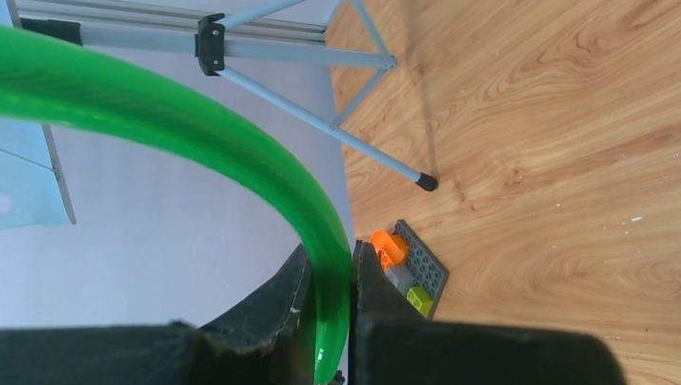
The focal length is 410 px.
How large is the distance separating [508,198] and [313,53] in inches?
11.58

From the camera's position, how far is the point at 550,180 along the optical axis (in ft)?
1.25

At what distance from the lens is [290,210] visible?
0.09 m

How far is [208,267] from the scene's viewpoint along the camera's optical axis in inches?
28.68

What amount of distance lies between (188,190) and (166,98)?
0.72 metres

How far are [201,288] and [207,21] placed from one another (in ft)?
1.48

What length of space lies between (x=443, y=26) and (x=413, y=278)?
0.34 meters

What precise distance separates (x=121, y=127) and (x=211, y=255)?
710mm

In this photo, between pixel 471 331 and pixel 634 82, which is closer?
pixel 471 331

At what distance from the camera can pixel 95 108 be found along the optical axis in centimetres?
6.1

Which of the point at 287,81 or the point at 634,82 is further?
the point at 287,81

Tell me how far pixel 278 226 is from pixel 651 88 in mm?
619

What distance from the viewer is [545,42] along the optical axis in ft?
1.25

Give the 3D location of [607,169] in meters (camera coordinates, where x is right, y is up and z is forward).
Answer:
(0.220, 0.019, 0.332)

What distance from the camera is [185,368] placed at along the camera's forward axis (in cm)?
4.1

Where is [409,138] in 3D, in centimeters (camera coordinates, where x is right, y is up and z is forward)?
(10.1, 7.9, 59.9)

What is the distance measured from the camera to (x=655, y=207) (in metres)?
0.30

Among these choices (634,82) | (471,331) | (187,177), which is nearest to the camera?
(471,331)

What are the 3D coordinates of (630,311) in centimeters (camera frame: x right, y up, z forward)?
(23.1, -9.5, 31.7)

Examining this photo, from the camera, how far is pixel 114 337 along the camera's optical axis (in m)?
0.03

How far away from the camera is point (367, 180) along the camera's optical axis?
72.5cm

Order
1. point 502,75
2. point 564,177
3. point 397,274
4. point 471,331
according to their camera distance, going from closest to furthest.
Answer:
point 471,331
point 564,177
point 502,75
point 397,274

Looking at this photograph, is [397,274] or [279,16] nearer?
[397,274]
